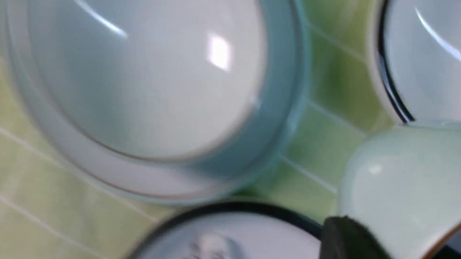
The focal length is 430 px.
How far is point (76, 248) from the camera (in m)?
0.286
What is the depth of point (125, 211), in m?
0.285
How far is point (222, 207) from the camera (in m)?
0.274
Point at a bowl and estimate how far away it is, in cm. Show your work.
Position in the image: (157, 50)
Endpoints: (13, 79), (308, 79)
Apparent size = 308 - 13 = 295 px
Physical size ≈ 18.8 cm
Distance from the camera = focal length · physical size / apparent size = 430 · 18.8 / 295 = 27.4 cm
